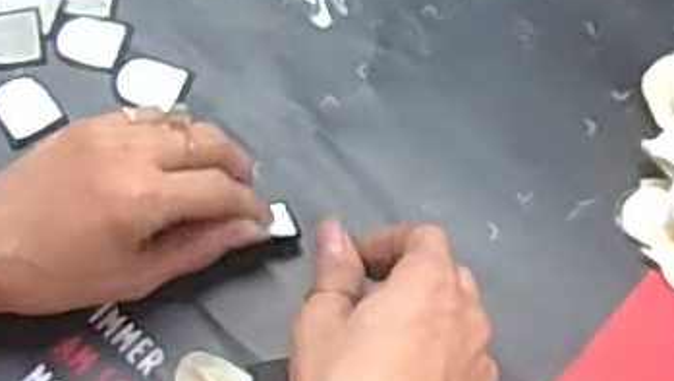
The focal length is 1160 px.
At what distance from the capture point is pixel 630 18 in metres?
0.559

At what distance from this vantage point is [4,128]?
52.4 cm

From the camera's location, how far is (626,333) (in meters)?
0.489

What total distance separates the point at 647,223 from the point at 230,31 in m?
0.210

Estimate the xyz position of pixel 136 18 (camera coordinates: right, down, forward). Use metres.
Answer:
(-0.096, -0.082, 0.548)

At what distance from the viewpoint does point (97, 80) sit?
1.770 ft

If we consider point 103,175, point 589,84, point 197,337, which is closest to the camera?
point 103,175

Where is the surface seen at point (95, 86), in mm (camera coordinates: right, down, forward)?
(-113, -49, 539)

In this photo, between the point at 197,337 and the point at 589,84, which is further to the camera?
the point at 589,84

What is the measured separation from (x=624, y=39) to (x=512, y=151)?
0.082m

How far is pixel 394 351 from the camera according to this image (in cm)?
40.9

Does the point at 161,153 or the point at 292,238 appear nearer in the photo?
the point at 161,153

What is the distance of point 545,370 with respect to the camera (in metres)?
0.483

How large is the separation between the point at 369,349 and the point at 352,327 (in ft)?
0.042

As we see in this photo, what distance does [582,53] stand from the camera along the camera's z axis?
54.9 cm

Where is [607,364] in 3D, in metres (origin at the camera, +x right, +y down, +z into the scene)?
(0.112, 0.072, 0.484)

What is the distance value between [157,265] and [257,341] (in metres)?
0.061

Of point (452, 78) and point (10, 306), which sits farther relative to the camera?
point (452, 78)

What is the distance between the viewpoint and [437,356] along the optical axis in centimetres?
41.5

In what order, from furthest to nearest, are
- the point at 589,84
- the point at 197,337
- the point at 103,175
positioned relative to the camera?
the point at 589,84 > the point at 197,337 > the point at 103,175

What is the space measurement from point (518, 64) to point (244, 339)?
7.19 inches

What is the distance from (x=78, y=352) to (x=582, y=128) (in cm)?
24.4

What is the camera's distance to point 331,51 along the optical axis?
0.547 meters
